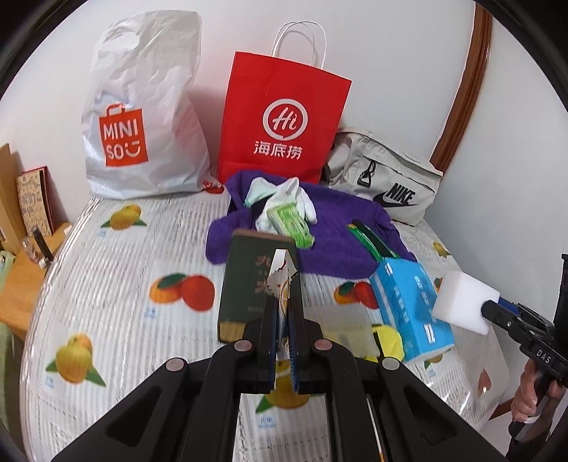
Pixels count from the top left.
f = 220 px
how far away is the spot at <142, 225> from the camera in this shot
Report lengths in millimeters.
299 mm
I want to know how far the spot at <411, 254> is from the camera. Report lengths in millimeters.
363 mm
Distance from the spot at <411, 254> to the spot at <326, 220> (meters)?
0.182 m
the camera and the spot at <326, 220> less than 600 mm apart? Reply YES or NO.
YES
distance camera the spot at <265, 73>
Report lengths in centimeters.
28.7 cm
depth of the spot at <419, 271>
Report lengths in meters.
0.295 m
